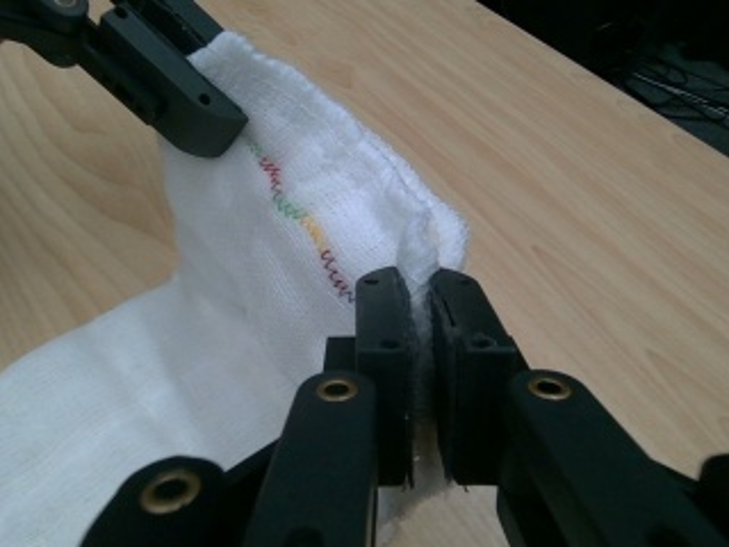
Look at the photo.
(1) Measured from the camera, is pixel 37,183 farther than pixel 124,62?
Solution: yes
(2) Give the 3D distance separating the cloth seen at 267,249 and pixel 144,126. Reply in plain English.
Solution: It comes to 217 mm.
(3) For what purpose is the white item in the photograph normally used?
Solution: Wiping or drying things
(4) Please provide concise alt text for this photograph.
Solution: Two black robotic grippers hold a white cloth with colourful stitching above a wooden surface.
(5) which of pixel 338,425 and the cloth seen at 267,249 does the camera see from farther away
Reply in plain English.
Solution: The cloth seen at 267,249, by depth.
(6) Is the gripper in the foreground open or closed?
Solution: Closed on the fabric
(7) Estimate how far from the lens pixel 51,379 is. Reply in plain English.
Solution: I'd estimate 198 mm.
